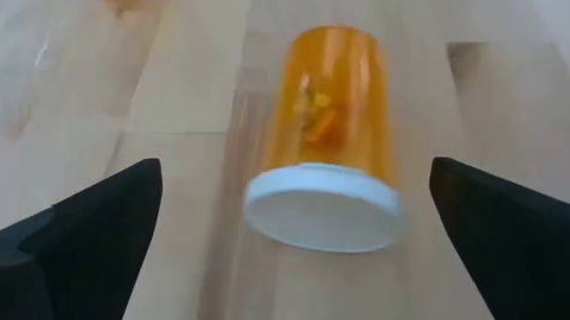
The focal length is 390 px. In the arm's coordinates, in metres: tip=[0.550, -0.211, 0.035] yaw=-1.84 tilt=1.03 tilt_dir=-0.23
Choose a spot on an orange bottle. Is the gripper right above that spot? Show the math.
Orange bottle: pixel (322, 197)
Going straight down, the gripper lands at: (299, 176)
Error right in the picture ≈ 0.006 m
Error up in the picture ≈ -0.010 m
Picture right, in the arm's axes = (cos(yaw), sin(yaw)) = (cos(-1.84), sin(-1.84)) = (-0.266, -0.964)
Picture up, in the arm's axes = (-sin(yaw), cos(yaw)) = (0.964, -0.266)
Move = error right × picture right + error up × picture up = 0.006 × (-0.266, -0.964) + (-0.010) × (0.964, -0.266) = (-0.011, -0.003) m
Target = tip + move = (0.550, -0.211) + (-0.011, -0.003) = (0.539, -0.214) m
Length of the move = √((-0.011)² + (-0.003)²) = 0.011 m
Lined up (within 0.02 m)? 0.011 < 0.02, so yes
